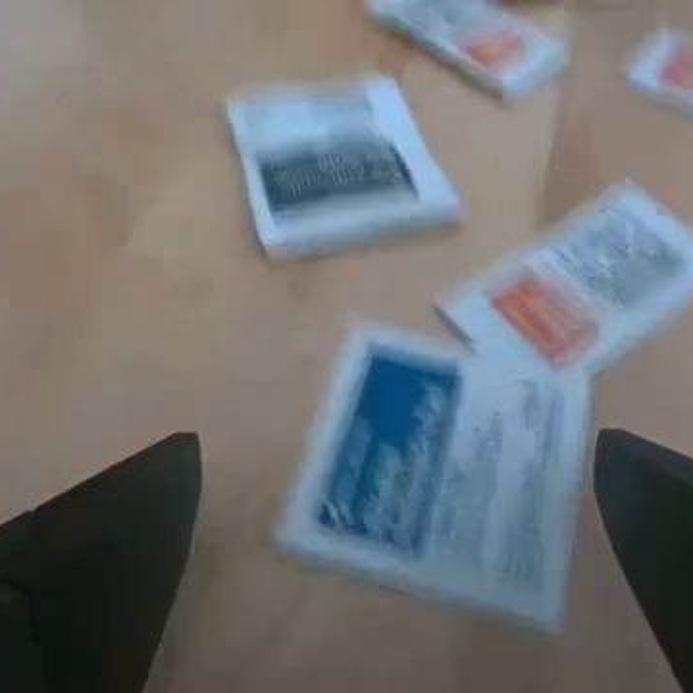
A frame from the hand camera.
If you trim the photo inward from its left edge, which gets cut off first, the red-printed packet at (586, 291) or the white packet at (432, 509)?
the white packet
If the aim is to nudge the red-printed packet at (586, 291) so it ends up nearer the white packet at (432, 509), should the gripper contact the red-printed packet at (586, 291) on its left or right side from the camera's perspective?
right
